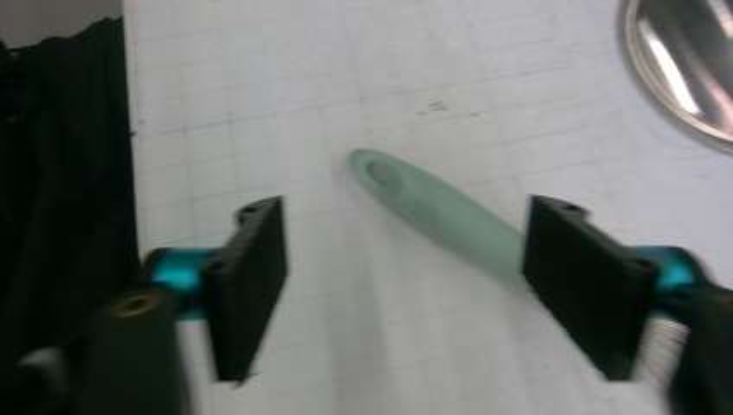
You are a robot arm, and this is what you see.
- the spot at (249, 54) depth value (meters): 0.210
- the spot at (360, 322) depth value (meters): 0.178
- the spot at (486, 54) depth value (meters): 0.218
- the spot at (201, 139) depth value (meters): 0.197
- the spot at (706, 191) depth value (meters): 0.202
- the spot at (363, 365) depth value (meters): 0.173
